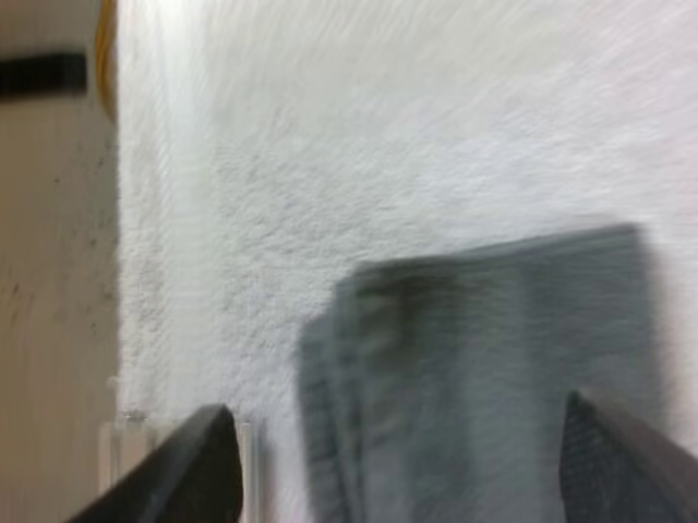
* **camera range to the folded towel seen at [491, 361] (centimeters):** 25.9
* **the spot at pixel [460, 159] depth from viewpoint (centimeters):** 26.4
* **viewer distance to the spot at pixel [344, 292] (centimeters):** 27.4
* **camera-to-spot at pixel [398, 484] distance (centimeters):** 26.7
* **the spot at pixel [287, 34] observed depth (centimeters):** 28.1
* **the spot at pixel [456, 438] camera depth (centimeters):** 26.0
